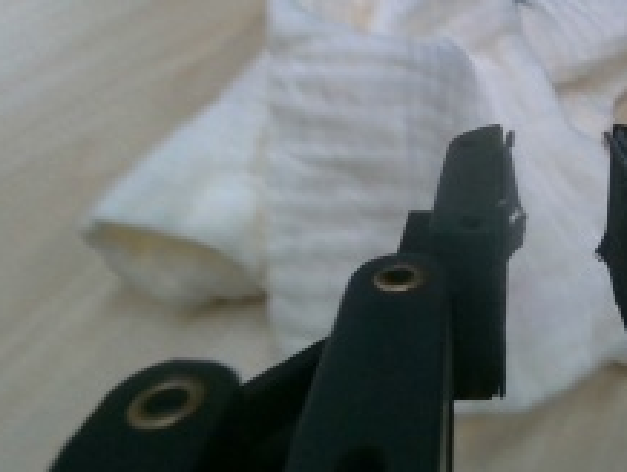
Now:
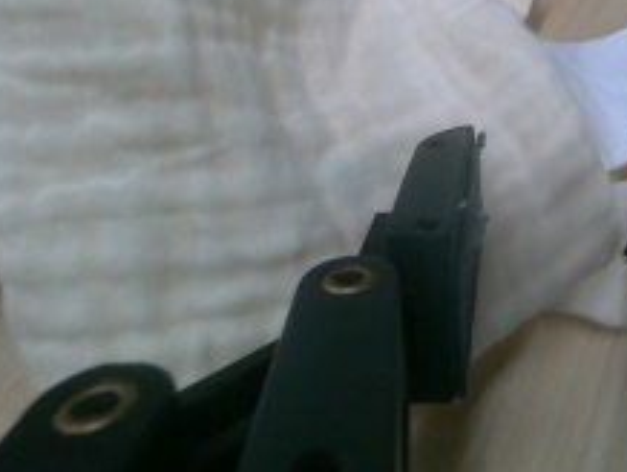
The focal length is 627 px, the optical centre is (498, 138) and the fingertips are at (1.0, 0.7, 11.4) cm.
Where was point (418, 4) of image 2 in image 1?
[530, 132]
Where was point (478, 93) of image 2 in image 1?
[574, 198]
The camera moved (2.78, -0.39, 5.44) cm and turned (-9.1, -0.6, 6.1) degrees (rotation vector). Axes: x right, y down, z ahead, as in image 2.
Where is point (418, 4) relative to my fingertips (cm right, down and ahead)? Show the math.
Same point in image 1: (530, 132)
Lens distortion: small
Without the rotation = (530, 132) rotated by (9.1, 0.6, -6.1) degrees = (531, 28)
Parallax in x = 531 − 418 = 113 px
Pixels from centre = 531 − 498 = 33 px
Depth = (focal length × move right − pixels from centre × move ahead) ÷ parallax = (627 × 2.78 − 33 × 5.44) ÷ 113 = (1743.06 − 179.52) ÷ 113 = 1563.54 ÷ 113 = 13.8 cm
Right of the camera = (x − centre x) × depth ÷ focal length = (418 − 498) × 13.8 ÷ 627 = -1.8 cm
Down from the camera = (y − centre y) × depth ÷ focal length = (4 − 138) × 13.8 ÷ 627 = -2.9 cm
Offset = (right, down, depth) − fingertips = (-1.8, -2.9, 13.8) − (1.0, 0.7, 11.4) = (-2.8, -3.6, 2.4) cm
Is that point where the fingertips would close? no
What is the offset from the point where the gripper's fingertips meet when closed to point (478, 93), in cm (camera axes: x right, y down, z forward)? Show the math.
Same point in image 1: (574, 198)
Lens distortion: small
Without the rotation = (574, 198) rotated by (9.1, 0.6, -6.1) degrees = (581, 90)
Parallax in x = 581 − 478 = 103 px
Pixels from centre = 581 − 498 = 83 px
Depth = (focal length × move right − pixels from centre × move ahead) ÷ parallax = (627 × 2.78 − 83 × 5.44) ÷ 103 = (1743.06 − 451.52) ÷ 103 = 1291.54 ÷ 103 = 12.5 cm
Right of the camera = (x − centre x) × depth ÷ focal length = (478 − 498) × 12.5 ÷ 627 = -0.4 cm
Down from the camera = (y − centre y) × depth ÷ focal length = (93 − 138) × 12.5 ÷ 627 = -0.9 cm
Offset = (right, down, depth) − fingertips = (-0.4, -0.9, 12.5) − (1.0, 0.7, 11.4) = (-1.4, -1.6, 1.1) cm
Is that point where the fingertips would close? no
